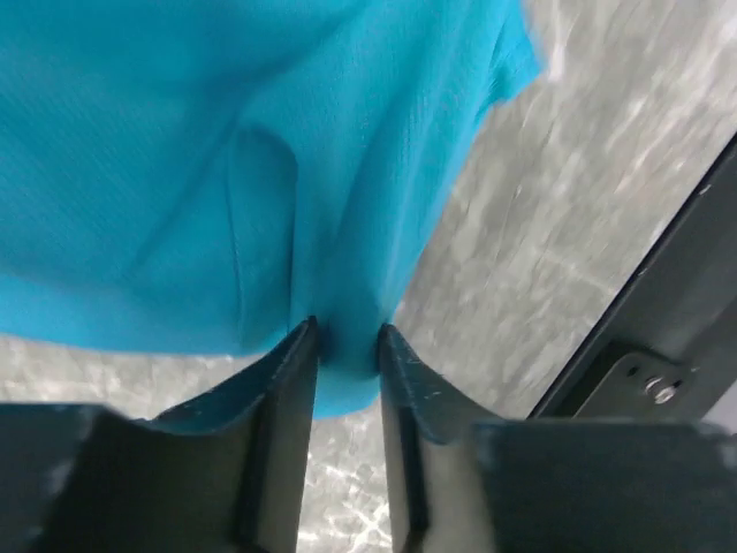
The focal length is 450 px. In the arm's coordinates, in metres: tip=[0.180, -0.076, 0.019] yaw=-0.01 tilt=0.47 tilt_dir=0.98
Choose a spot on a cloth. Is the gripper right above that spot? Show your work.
Cloth: at (230, 173)
Spot straight below the gripper: (348, 333)
Gap right in the image ≈ -0.031 m
Gap up in the image ≈ 0.053 m
Image right, in the arm's axes = (cos(yaw), sin(yaw)) = (cos(-0.01), sin(-0.01)) = (1.000, -0.010)
Image up, in the arm's axes = (-sin(yaw), cos(yaw)) = (0.010, 1.000)
Move = gap right · image right + gap up · image up = -0.031 · (1.000, -0.010) + 0.053 · (0.010, 1.000) = (-0.030, 0.053) m
Target = tip + move = (0.180, -0.076) + (-0.030, 0.053) = (0.150, -0.023) m
Distance to move = √((-0.030)² + 0.053²) = 0.061 m
Lined up (within 0.02 m)? 0.061 ≥ 0.02, so no
